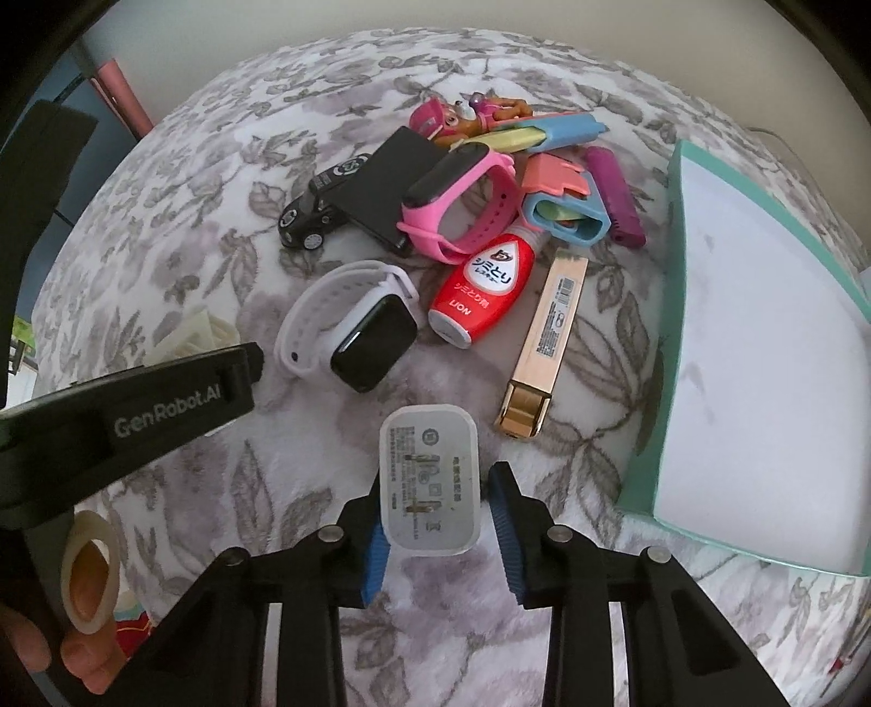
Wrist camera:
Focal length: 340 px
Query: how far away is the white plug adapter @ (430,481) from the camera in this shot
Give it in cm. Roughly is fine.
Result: roughly 9 centimeters
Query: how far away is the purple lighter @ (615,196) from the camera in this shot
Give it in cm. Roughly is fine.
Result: roughly 15 centimeters
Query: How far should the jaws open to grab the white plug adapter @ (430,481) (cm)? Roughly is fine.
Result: roughly 3 centimeters
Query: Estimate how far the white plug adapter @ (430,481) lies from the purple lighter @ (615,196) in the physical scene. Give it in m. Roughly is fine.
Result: roughly 0.18 meters
